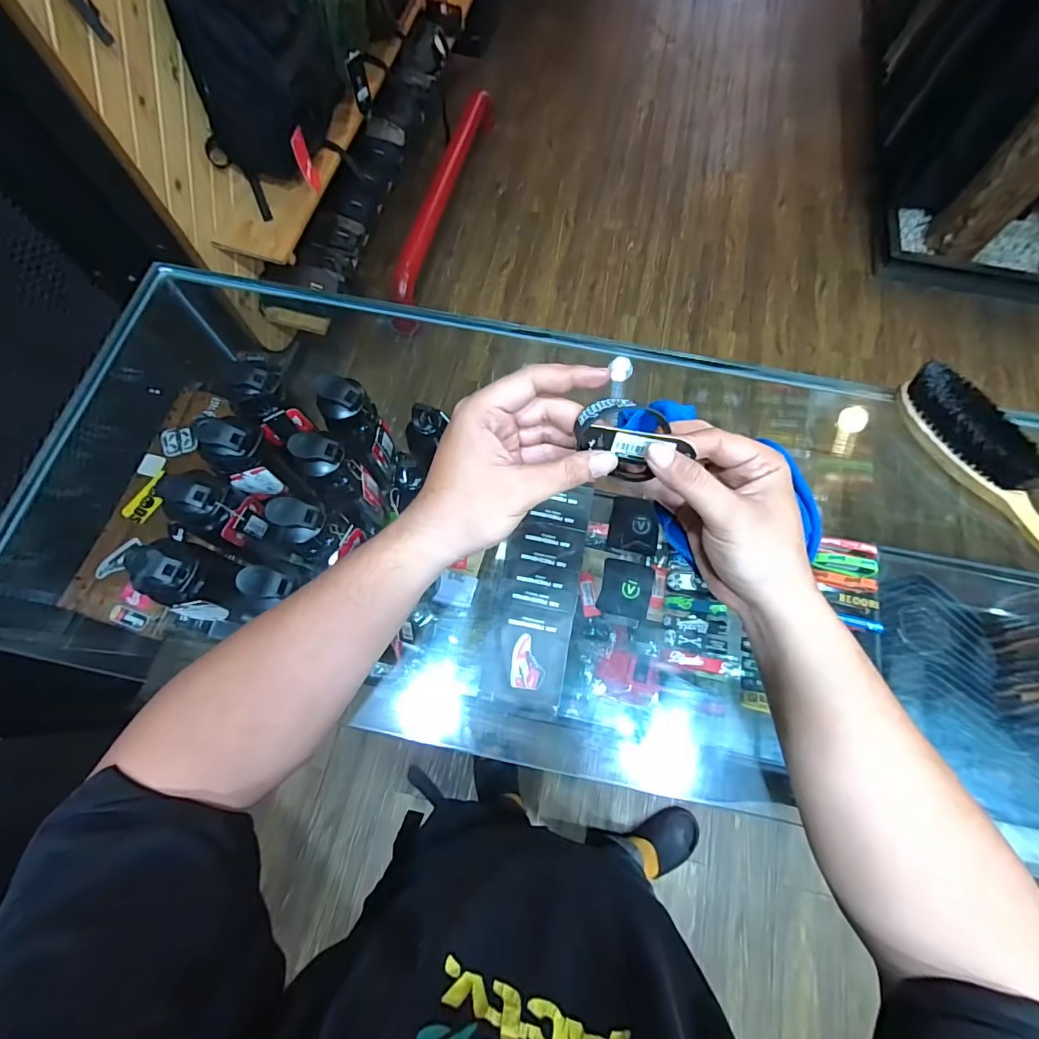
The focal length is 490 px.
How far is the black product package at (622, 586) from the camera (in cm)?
68.6
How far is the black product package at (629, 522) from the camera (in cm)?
70.8
